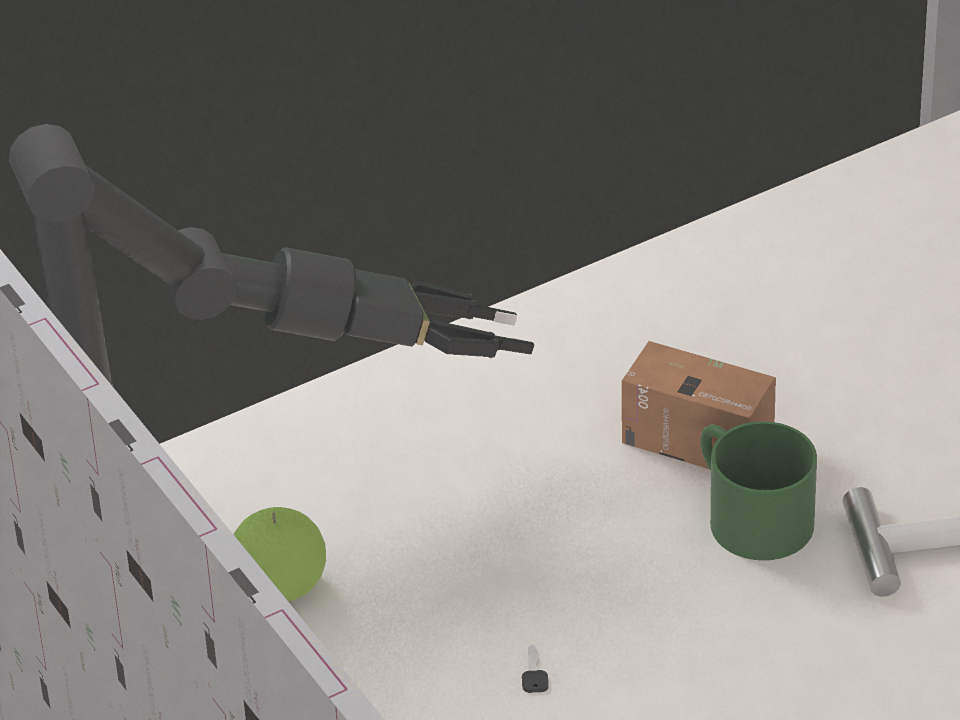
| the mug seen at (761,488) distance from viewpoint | 3.08 m |
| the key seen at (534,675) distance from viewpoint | 2.92 m |
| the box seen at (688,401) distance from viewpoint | 3.07 m |
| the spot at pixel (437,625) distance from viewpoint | 2.97 m |
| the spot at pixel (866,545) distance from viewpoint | 3.00 m |
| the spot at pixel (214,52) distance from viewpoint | 5.18 m |
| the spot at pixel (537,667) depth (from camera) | 2.93 m |
